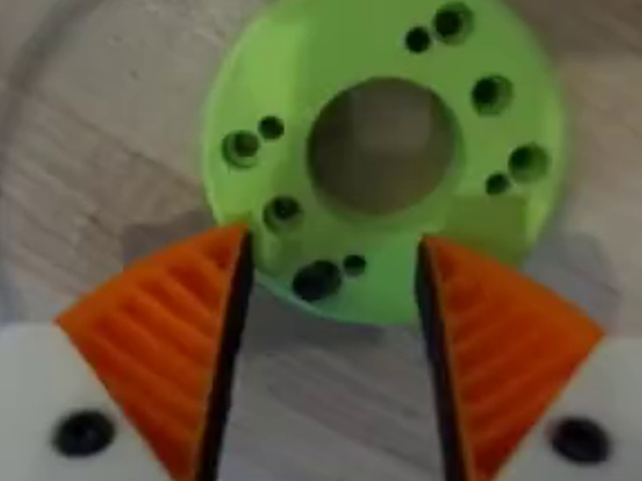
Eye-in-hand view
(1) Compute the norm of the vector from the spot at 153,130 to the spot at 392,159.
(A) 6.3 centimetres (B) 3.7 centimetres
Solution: A
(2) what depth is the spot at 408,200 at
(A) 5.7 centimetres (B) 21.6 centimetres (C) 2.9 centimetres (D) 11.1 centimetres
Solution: B
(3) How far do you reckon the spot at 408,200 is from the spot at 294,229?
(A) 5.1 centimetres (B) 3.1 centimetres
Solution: B
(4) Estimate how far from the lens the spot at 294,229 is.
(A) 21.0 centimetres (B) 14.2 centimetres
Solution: A
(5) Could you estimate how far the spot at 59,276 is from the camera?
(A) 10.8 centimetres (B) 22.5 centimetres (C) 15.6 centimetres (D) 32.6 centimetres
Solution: B
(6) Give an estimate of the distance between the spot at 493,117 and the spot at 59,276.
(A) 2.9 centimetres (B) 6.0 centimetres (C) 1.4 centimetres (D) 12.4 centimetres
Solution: D
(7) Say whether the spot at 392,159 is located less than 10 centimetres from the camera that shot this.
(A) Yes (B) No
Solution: B
